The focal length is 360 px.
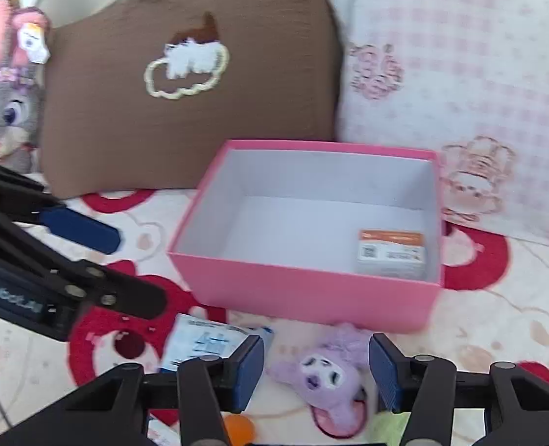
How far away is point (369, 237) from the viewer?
44.9cm

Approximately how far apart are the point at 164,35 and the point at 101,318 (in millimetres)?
430

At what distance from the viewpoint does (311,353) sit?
366 millimetres

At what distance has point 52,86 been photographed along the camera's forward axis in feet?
2.04

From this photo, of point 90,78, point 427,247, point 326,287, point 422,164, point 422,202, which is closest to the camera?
point 326,287

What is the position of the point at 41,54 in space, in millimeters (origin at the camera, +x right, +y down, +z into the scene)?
(-463, -341, 554)

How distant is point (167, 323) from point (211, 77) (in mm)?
336

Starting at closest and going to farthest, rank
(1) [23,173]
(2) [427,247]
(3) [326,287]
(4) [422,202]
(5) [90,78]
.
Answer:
1. (3) [326,287]
2. (2) [427,247]
3. (4) [422,202]
4. (5) [90,78]
5. (1) [23,173]

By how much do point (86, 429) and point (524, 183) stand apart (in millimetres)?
506

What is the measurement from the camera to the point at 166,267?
0.52 m

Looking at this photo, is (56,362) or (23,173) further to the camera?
(23,173)

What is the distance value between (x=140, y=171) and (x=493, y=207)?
22.26 inches

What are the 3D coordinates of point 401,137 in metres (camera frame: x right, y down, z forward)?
(0.162, -0.114, 0.446)

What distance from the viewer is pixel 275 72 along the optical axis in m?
0.45

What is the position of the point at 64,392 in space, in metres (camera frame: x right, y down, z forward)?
(-0.290, 0.216, 0.393)

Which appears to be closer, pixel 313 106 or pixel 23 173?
pixel 313 106

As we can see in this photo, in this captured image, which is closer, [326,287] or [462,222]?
[326,287]

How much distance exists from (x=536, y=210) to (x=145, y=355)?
1.819ft

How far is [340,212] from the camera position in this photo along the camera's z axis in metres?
0.53

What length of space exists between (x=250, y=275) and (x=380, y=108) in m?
0.26

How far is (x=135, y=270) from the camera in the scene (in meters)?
0.52

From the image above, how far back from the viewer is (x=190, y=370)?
8.7 centimetres

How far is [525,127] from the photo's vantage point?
1.179 ft
